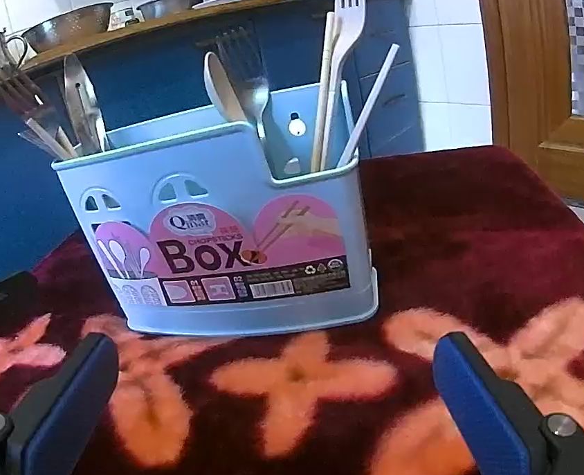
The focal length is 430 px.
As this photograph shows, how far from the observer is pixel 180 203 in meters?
0.236

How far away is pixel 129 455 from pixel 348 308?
0.522 ft

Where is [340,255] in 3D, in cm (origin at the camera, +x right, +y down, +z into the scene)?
(2.9, 1.1, 24.9)

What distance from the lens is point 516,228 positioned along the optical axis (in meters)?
0.318

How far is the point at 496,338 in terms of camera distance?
0.736 ft

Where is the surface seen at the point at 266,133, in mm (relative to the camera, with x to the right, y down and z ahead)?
(-17, -68, 274)

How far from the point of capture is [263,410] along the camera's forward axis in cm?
21.1

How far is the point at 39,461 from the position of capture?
0.206 feet

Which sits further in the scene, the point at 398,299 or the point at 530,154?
the point at 530,154

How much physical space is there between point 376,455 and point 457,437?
0.038 metres

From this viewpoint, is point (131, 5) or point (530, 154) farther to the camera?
point (530, 154)

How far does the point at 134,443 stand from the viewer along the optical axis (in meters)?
0.199

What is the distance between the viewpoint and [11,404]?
22.9cm

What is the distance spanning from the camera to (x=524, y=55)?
3.868 ft

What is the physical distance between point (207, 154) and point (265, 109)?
0.219ft

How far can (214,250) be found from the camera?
0.250m

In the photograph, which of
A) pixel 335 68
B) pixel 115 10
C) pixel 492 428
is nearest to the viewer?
pixel 492 428

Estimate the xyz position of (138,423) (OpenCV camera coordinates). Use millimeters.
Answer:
(-85, 105, 212)

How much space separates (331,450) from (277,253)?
0.116 meters

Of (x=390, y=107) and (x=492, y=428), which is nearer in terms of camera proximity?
(x=492, y=428)

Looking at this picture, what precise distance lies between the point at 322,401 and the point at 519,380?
10.5 centimetres

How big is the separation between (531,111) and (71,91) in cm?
144.6

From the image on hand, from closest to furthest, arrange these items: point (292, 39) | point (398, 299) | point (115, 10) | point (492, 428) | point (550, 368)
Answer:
point (492, 428) → point (550, 368) → point (398, 299) → point (292, 39) → point (115, 10)
